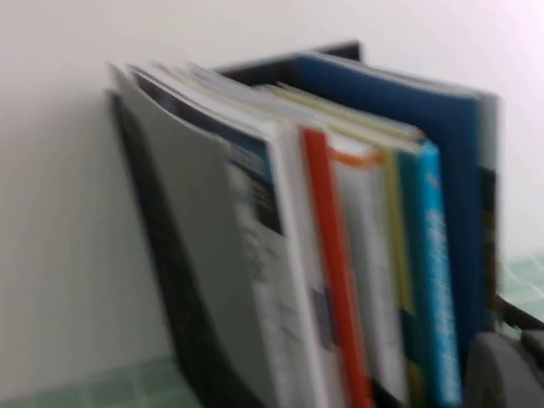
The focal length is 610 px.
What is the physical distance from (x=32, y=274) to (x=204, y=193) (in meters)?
0.264

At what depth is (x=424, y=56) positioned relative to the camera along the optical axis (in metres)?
0.654

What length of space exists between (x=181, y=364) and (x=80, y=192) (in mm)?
198

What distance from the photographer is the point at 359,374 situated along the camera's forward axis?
39.4 centimetres

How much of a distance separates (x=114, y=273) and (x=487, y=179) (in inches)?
13.96

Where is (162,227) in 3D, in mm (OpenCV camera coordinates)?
(-88, 19, 492)

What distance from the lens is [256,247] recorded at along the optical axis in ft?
1.148

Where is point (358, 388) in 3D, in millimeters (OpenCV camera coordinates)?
(56, 121, 399)

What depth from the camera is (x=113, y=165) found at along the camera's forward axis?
55.0cm

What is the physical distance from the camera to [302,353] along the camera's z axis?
371 millimetres

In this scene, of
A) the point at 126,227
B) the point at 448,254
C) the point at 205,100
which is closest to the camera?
the point at 205,100

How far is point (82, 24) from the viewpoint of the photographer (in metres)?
0.500

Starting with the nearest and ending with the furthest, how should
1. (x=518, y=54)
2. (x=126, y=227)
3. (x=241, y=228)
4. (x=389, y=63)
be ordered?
(x=241, y=228) → (x=126, y=227) → (x=389, y=63) → (x=518, y=54)

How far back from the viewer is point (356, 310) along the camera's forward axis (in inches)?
16.33

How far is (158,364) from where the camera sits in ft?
2.088

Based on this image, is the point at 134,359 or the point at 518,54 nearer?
the point at 134,359

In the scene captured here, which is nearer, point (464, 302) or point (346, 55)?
point (464, 302)

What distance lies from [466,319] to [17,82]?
0.393 metres

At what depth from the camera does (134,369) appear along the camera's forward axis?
24.72 inches

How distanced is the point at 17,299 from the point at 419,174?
38.7 cm

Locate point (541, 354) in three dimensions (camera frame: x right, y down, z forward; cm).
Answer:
(4.5, 2.5, 10.1)

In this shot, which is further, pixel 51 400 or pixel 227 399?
pixel 51 400

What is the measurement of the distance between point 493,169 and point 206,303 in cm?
22.2
